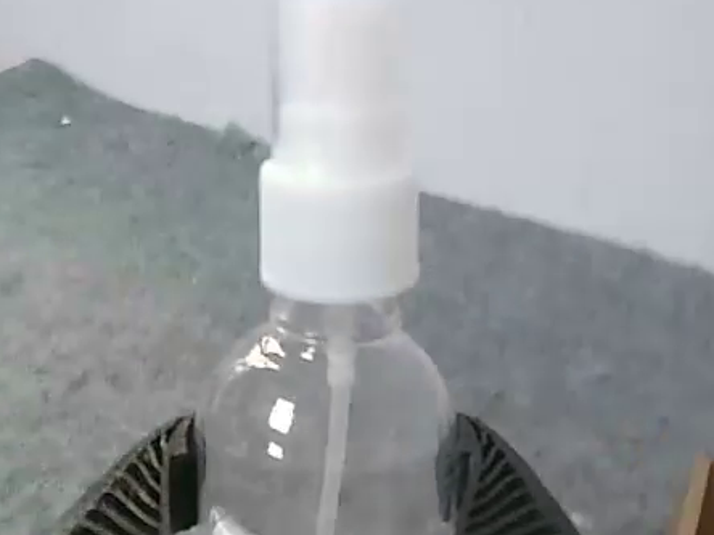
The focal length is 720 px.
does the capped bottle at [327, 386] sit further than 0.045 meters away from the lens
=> yes
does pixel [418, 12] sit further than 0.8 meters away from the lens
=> no
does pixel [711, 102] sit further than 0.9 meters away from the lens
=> no
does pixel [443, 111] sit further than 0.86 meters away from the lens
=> no
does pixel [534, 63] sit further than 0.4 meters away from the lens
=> yes
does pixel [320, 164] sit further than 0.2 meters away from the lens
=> no
